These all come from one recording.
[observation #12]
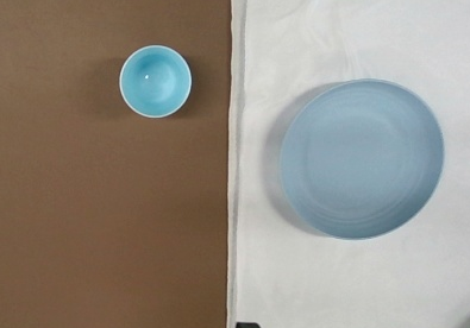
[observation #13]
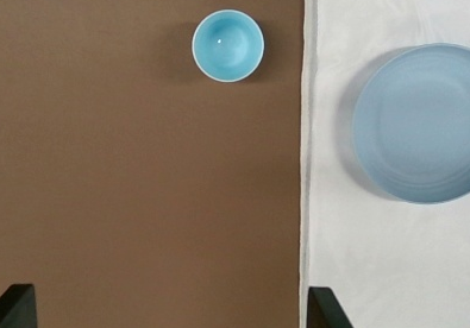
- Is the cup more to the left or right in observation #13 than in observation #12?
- Right.
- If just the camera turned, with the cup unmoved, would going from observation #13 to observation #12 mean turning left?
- No.
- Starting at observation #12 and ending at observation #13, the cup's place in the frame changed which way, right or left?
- Right.
